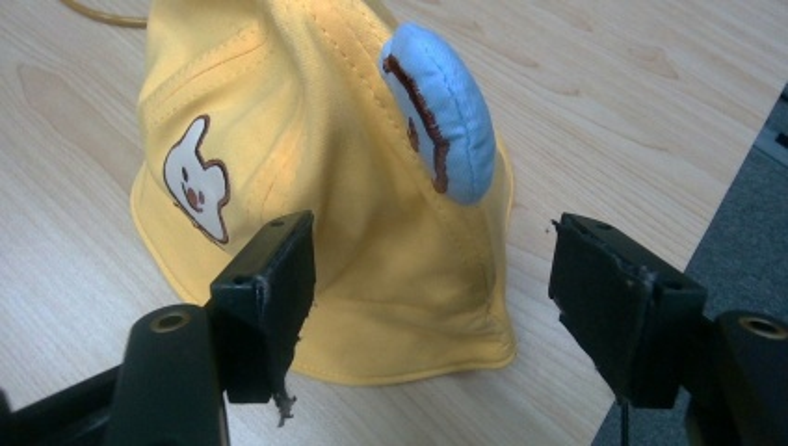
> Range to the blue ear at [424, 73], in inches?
Close to 3.2 in.
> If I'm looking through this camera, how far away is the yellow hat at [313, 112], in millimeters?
About 110 mm.
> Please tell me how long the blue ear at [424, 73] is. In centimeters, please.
Approximately 4.1 cm.
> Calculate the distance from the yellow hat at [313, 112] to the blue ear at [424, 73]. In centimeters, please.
Estimated: 4.0 cm.
